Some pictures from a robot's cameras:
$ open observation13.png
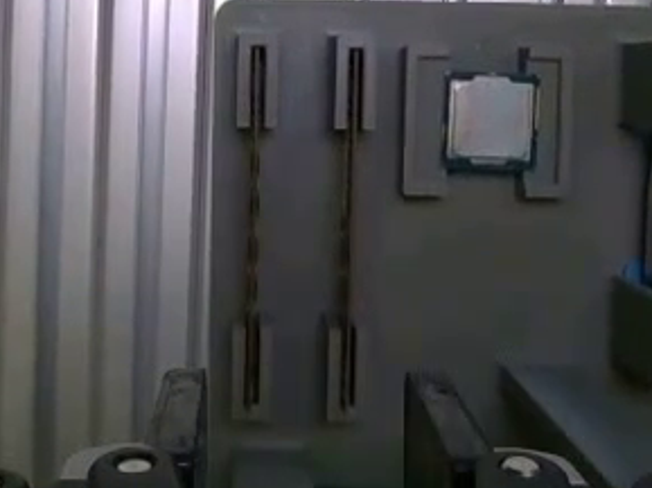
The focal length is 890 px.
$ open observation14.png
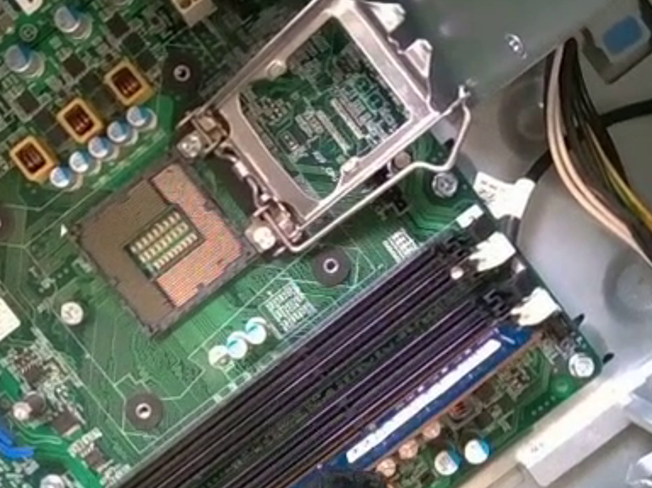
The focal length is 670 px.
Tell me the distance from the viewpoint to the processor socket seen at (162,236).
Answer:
21.0 cm.
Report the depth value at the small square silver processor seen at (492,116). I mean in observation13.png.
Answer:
33.7 cm.
